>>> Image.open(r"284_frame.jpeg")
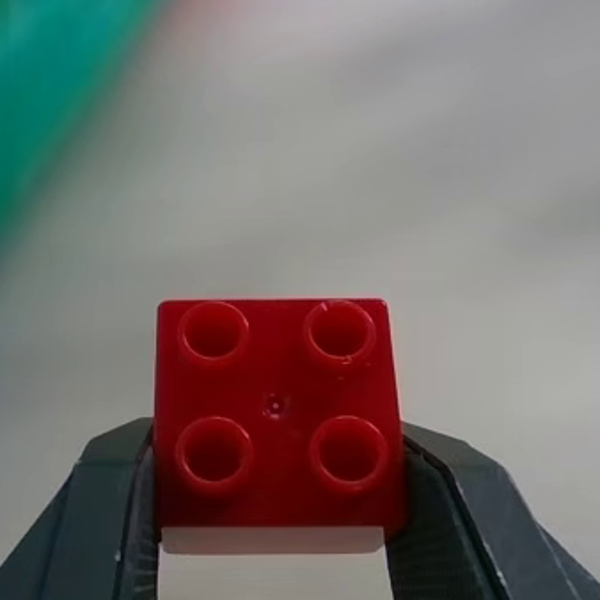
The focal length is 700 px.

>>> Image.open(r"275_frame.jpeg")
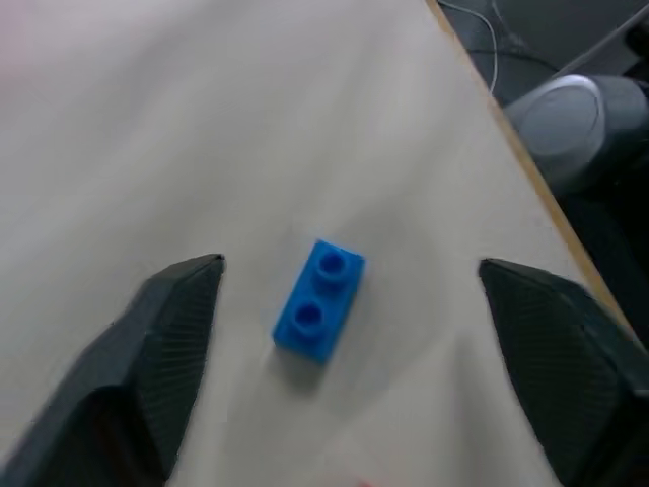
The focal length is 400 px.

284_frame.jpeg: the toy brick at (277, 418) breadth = 3.2 cm
